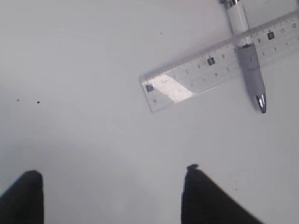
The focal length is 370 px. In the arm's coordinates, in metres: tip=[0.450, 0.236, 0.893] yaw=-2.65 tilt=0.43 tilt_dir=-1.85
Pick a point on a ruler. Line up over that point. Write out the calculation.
Ruler: at (197, 70)
Spot straight below the gripper: (54, 138)
Offset right in the picture ≈ 0.099 m
Offset up in the picture ≈ 0.043 m
Picture right, in the arm's axes = (cos(yaw), sin(yaw)) = (cos(-2.65), sin(-2.65)) = (-0.882, -0.472)
Picture up, in the arm's axes = (-sin(yaw), cos(yaw)) = (0.472, -0.882)
Move = offset right × picture right + offset up × picture up = 0.099 × (-0.882, -0.472) + 0.043 × (0.472, -0.882) = (-0.067, -0.085) m
Target = tip + move = (0.450, 0.236) + (-0.067, -0.085) = (0.383, 0.151) m
Length of the move = √((-0.067)² + (-0.085)²) = 0.108 m
Already lined up (within 0.02 m)? 0.108 ≥ 0.02, so no
